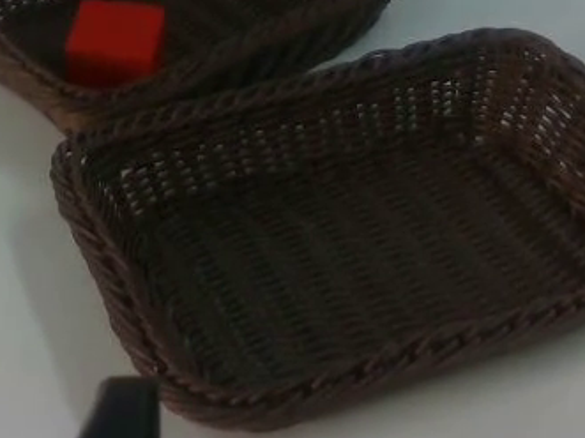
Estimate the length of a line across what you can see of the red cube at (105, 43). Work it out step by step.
Actual span: about 5.1 cm
Edges: (68, 40), (159, 49)
Apparent span = sqrt((159 - 68)^2 + (49 - 40)^2) = 91 px
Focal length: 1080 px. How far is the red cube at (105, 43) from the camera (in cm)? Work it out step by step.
Depth = focal length * actual span / apparent span = 1080 * 5.1 / 91 = 60.5 cm
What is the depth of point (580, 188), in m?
0.57
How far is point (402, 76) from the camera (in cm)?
59.5
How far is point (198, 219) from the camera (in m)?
0.57
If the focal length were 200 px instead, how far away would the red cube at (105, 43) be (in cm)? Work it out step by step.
Depth = focal length * actual span / apparent span = 200 * 5.1 / 91 = 11.2 cm
